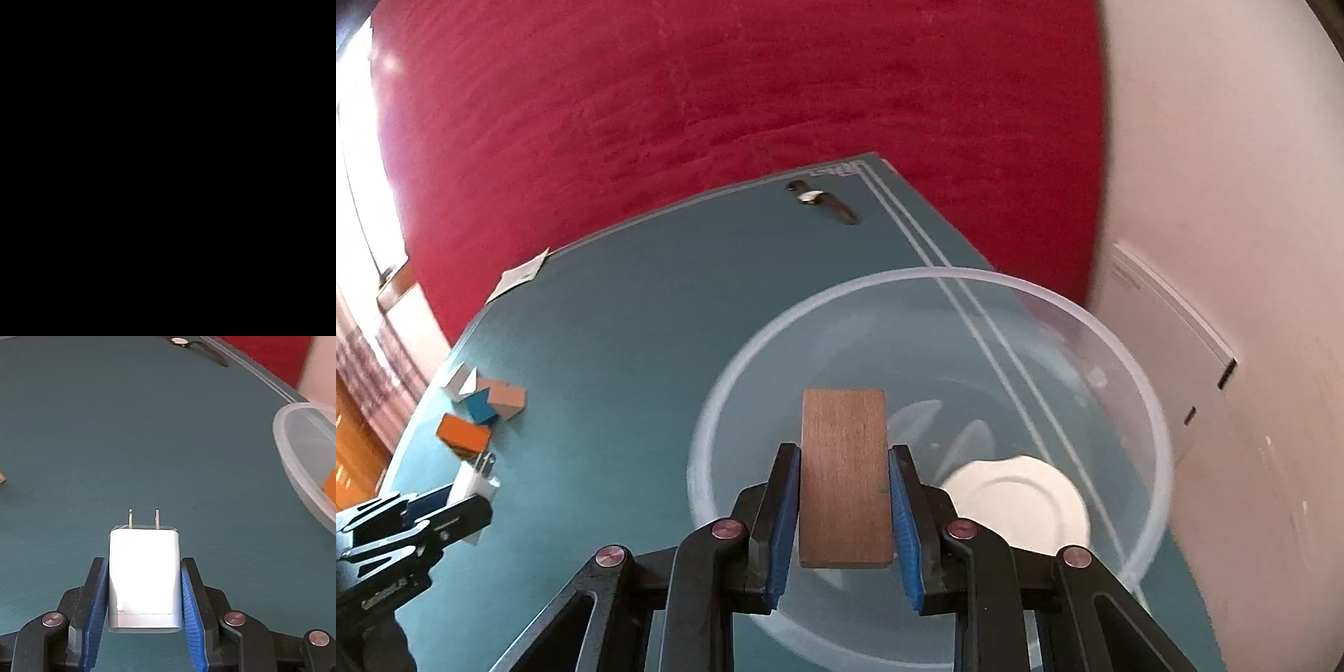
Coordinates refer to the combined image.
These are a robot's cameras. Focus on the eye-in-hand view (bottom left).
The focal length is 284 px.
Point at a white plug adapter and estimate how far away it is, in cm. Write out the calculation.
Pixel: (145, 578)
Endpoints: (109, 571), (180, 571)
Span in the image = 180 - 109 = 71 px
Real span ≈ 2.9 cm
Depth = focal length × real span / span in the image = 284 × 2.9 / 71 = 11.6 cm
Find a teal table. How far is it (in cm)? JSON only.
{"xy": [63, 427], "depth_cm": 26.7}
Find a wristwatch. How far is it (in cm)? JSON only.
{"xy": [182, 343], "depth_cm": 45.1}
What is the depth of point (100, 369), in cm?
36.0
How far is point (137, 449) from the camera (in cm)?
25.5
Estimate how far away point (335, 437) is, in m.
0.32
